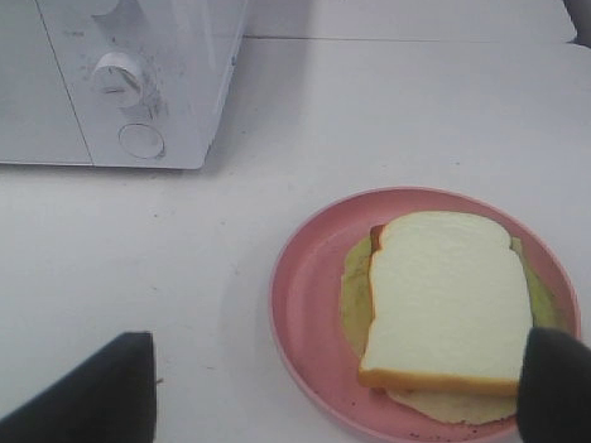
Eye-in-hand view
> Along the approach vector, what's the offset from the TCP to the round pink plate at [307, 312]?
Approx. 29.1 centimeters.
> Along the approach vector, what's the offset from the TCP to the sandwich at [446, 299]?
Approx. 25.3 centimeters.
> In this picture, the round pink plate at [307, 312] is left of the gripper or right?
I'd say left.
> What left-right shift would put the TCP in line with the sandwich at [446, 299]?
It comes to 7.4 centimeters right.
